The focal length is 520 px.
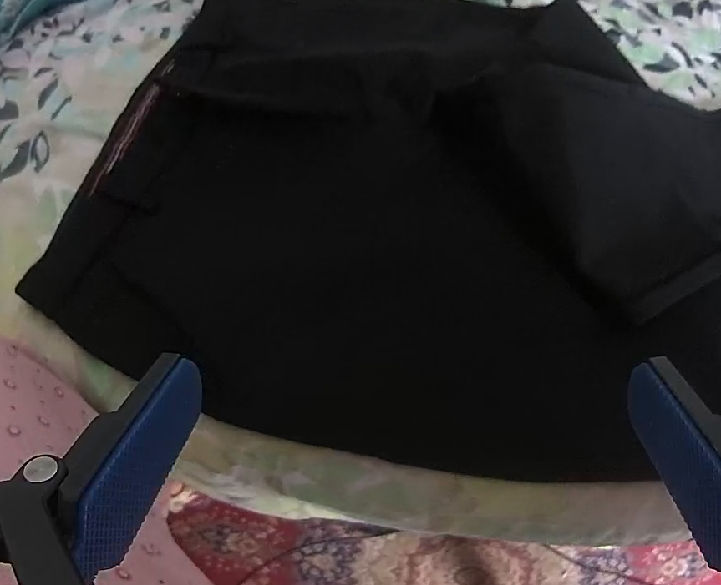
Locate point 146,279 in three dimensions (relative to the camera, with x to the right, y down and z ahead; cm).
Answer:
(-13.2, -0.5, 30.0)

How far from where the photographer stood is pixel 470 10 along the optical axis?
16.69 inches

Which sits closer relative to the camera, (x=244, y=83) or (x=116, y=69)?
(x=244, y=83)

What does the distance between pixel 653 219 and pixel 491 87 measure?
0.14 m

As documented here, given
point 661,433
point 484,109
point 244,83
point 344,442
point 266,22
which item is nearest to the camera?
point 661,433

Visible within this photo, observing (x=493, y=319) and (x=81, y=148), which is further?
(x=81, y=148)

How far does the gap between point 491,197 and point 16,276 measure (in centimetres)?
33.7

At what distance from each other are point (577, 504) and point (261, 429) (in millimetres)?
176

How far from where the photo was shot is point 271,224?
12.42 inches

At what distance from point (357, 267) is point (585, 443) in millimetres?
164

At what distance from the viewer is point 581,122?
0.29m

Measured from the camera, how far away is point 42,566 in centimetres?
5.4

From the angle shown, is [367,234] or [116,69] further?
[116,69]

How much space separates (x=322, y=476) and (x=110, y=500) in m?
0.20

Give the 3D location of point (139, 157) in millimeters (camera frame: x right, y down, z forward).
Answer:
(-164, -93, 345)

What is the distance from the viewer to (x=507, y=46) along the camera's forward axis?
368mm

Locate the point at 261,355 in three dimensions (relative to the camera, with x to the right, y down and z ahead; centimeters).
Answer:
(-5.4, 3.6, 28.0)

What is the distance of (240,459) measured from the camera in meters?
0.28

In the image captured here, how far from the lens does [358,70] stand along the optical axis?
344 millimetres

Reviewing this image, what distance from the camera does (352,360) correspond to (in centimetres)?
27.8

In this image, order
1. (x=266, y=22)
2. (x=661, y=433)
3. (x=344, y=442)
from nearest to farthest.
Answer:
(x=661, y=433) → (x=344, y=442) → (x=266, y=22)

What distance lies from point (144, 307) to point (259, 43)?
0.25 metres

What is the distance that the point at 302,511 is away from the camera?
0.961 ft
